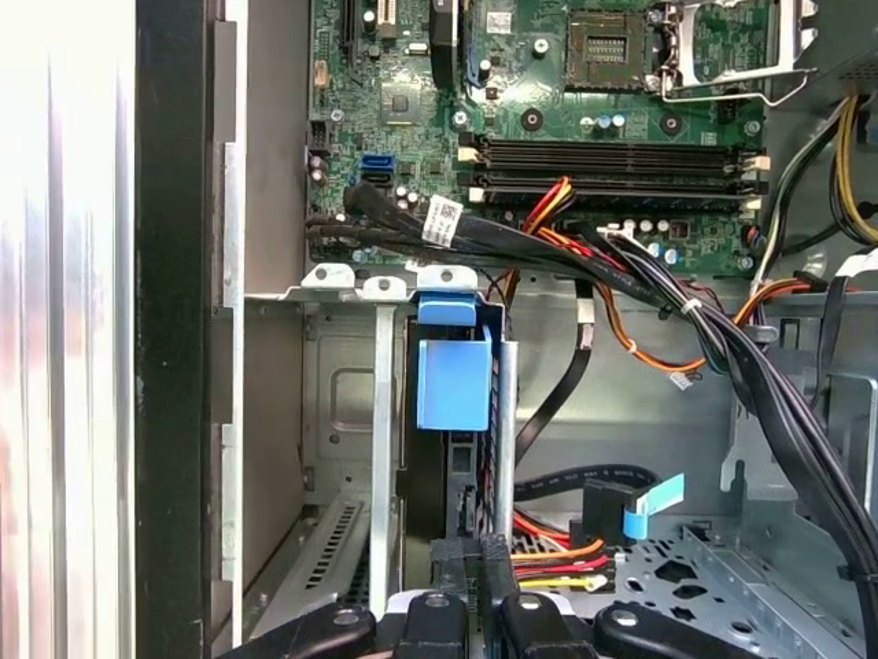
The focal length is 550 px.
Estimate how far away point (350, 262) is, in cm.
29.8
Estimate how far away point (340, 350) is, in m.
0.313
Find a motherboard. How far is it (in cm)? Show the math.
Location: (471, 102)
Edge pixels: (309, 137), (762, 137)
Apparent span = 762 - 309 = 453 px
True span ≈ 24.2 cm
Distance = focal length * true span / apparent span = 550 * 24.2 / 453 = 29.4 cm
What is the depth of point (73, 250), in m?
0.315
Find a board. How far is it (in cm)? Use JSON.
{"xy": [376, 102], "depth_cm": 29.2}
